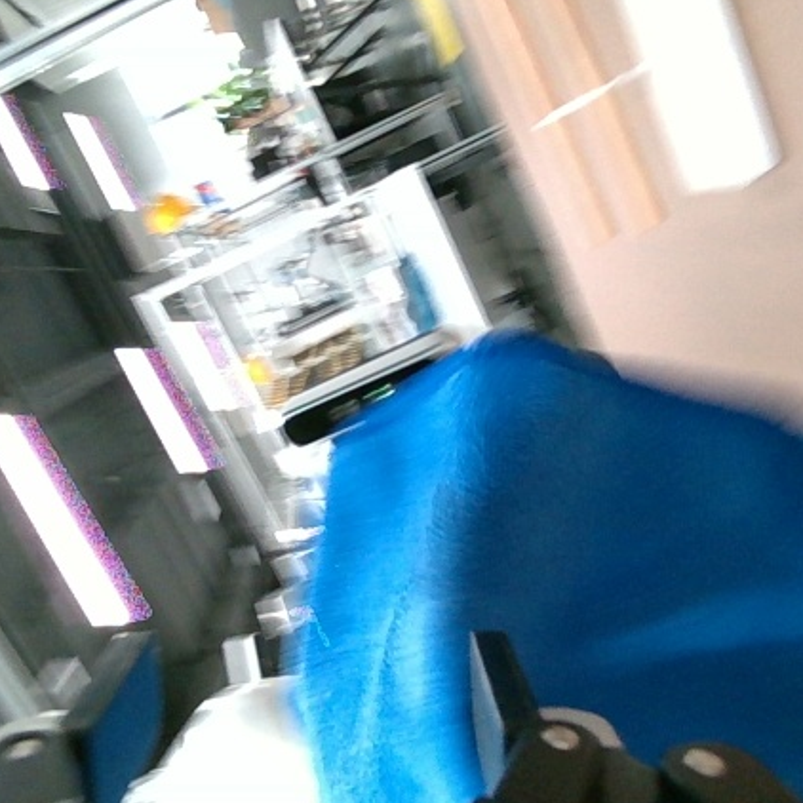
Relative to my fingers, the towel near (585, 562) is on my right.
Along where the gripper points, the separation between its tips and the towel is 3.6 cm.
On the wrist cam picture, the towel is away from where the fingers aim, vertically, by 1.0 cm up.
